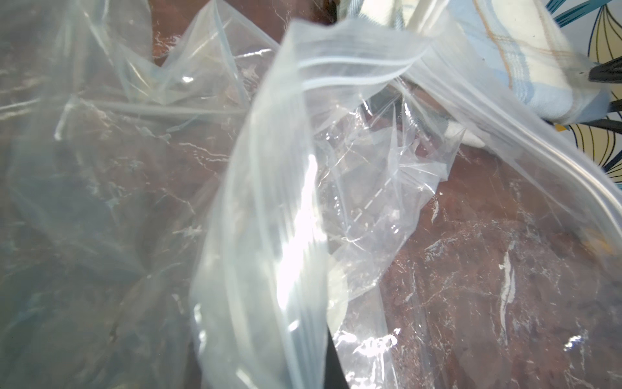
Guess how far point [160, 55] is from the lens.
It's 19.3 cm away.
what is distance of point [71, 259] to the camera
Roughly 12.1 cm from the viewpoint.
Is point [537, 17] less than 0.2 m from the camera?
no
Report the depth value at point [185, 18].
Point [185, 18] sits about 22.3 cm away.
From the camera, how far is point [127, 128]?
Estimated at 15.7 cm.
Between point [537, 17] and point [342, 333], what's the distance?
My estimate is 44.8 cm.
